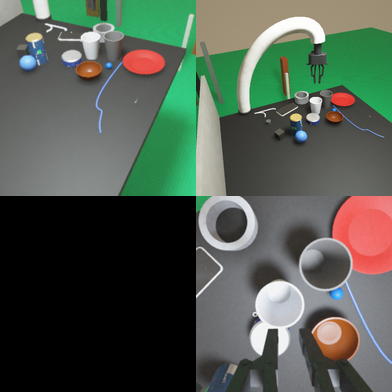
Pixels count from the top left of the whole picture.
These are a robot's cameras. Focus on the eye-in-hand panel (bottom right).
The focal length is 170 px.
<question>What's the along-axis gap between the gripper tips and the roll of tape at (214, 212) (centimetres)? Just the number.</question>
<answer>18.8</answer>
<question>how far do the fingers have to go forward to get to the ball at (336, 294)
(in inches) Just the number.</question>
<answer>7.3</answer>
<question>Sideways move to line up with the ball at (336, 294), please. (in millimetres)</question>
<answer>109 to the right</answer>
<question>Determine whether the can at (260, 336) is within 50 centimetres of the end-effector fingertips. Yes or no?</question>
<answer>Yes</answer>
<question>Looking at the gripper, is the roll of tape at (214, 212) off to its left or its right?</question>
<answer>left</answer>
